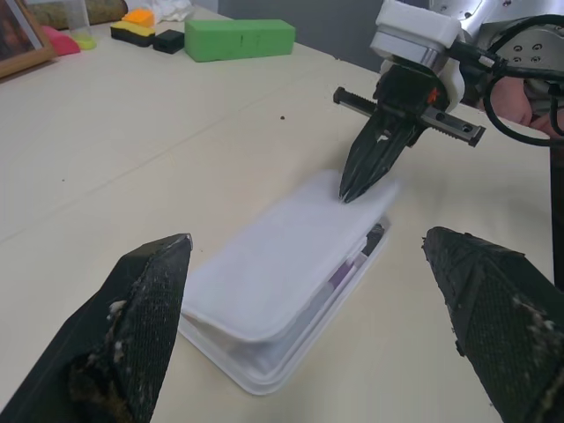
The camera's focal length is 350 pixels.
[request] I'd like to know the distance between the surface at (308, 381) and the surface at (255, 39). I need it in millimeters. A rough figure will do.
[reply] 561 mm
[request] Quick one: the surface at (516, 263) or the surface at (375, 269), which is farther out from the camera?
[reply] the surface at (375, 269)
[request] Which has the larger depth value, the surface at (308, 381) or the surface at (48, 212)?
[reply] the surface at (48, 212)
[request] How far is the surface at (343, 382) from where the picture was taken, in millimeters? A rough figure will do.
[reply] 218 mm
[request] whether the surface at (255, 39) is farther from the viewer than the surface at (369, 172)
[reply] yes
[request] what's the real distance the surface at (516, 263) to the surface at (343, 382)
I need it in millimeters. A rough figure will do.
[reply] 177 mm
[request] What is the distance between the surface at (375, 269) and the surface at (369, 172), measured point to point, in millimeters? A rough figure will do.
[reply] 80 mm
